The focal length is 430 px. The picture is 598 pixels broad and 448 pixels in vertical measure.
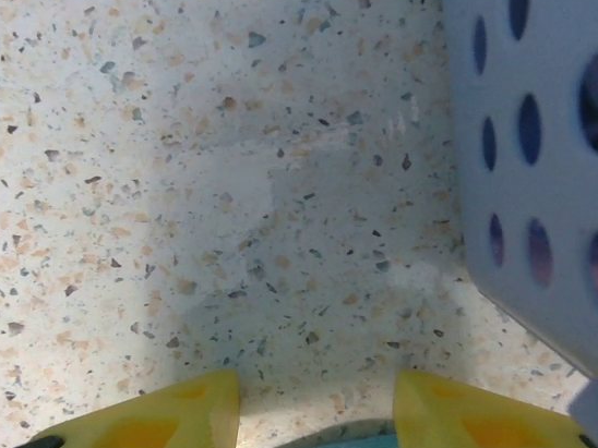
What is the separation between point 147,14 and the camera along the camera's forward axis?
90mm

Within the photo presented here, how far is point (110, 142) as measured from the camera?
0.304 feet

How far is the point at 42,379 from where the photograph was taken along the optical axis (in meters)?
0.097

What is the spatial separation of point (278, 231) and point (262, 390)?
0.036 metres

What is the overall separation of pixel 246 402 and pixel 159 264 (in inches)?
1.43

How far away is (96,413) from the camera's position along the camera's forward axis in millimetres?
71

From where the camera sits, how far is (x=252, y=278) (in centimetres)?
9.3

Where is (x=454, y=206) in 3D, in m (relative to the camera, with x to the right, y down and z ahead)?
(0.033, -0.004, 0.089)

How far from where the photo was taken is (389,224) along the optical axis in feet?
0.295

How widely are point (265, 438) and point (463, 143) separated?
76mm

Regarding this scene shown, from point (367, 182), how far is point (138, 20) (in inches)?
2.31

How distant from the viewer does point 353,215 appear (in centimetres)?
9.0

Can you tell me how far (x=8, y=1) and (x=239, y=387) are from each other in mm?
96

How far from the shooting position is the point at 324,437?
9.4 cm

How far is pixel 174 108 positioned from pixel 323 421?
0.075m

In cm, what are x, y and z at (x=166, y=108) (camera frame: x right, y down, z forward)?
(-2.8, -2.4, 9.1)

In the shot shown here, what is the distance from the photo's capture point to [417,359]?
0.300 feet

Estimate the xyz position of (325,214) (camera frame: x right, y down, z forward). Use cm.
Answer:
(0.6, -0.2, 9.1)
